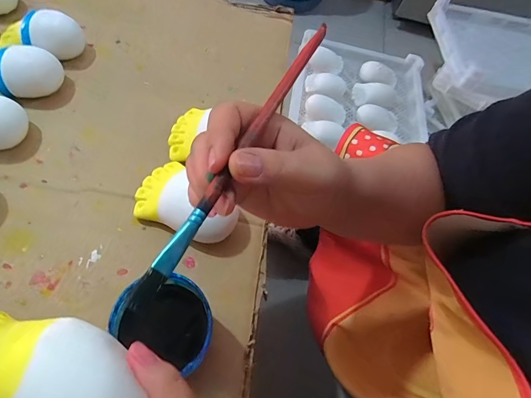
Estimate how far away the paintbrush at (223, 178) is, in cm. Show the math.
Edges: (326, 32), (131, 309)
Real size across the line of sight ~ 18.5 cm
Size in pixels = sqrt((326 - 131)**2 + (309 - 32)**2) = 339 px
Focal length ~ 340 px
Distance = focal length * real size / size in pixels = 340 * 18.5 / 339 = 18.6 cm
